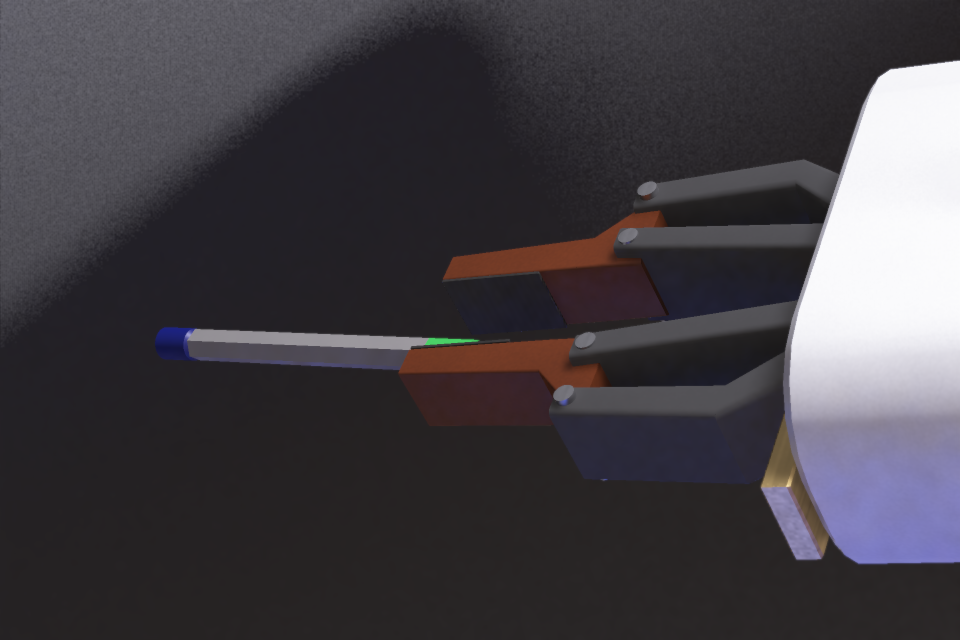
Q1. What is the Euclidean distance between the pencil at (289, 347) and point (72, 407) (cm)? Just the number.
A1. 9.8

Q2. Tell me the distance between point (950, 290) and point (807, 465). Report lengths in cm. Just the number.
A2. 4.1

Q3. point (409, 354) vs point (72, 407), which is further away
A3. point (72, 407)

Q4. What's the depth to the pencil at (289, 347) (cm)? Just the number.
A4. 53.2

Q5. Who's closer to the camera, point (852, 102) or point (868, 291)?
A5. point (868, 291)

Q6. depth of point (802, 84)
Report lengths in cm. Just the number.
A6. 76.7

